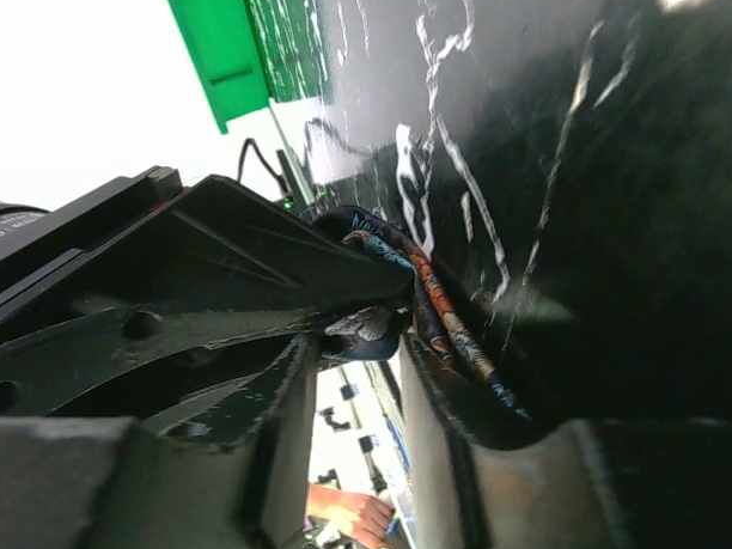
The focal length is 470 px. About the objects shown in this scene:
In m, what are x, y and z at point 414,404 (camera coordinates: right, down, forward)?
(0.009, 0.024, 0.087)

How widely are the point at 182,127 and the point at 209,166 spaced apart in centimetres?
8.4

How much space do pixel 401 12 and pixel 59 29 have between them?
716 mm

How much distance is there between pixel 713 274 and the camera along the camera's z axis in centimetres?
4.7

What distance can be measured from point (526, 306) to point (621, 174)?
0.04m

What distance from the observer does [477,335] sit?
12.2 cm

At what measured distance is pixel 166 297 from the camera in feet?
0.45

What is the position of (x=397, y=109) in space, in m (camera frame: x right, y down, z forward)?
(0.008, -0.043, 0.123)

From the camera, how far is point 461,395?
0.303 ft

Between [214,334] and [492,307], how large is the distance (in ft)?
0.25

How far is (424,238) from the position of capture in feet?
0.46

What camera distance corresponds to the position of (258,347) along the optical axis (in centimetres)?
15.8

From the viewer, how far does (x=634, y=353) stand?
6.3 centimetres

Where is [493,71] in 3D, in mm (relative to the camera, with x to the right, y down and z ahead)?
(20, -32, 74)

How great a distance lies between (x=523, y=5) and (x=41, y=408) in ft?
0.42

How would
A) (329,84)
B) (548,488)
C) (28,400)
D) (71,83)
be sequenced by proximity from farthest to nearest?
(71,83), (329,84), (28,400), (548,488)

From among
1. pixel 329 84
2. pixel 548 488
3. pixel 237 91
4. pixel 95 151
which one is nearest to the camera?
pixel 548 488

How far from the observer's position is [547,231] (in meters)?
0.07

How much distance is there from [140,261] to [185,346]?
0.03 meters

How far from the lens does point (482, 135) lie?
8.4cm

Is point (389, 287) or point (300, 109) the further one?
point (300, 109)

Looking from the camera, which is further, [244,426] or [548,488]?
[244,426]
